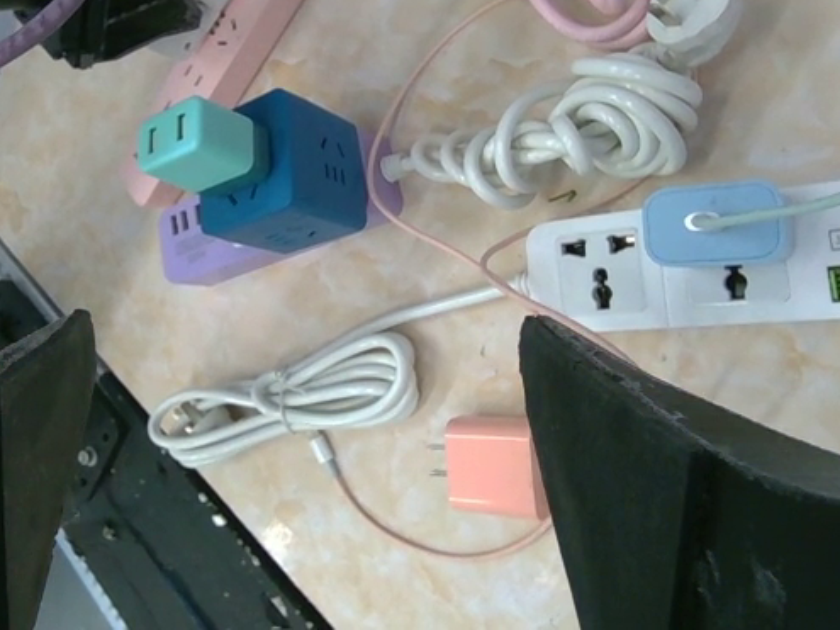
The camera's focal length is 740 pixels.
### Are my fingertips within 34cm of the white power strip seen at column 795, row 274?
yes

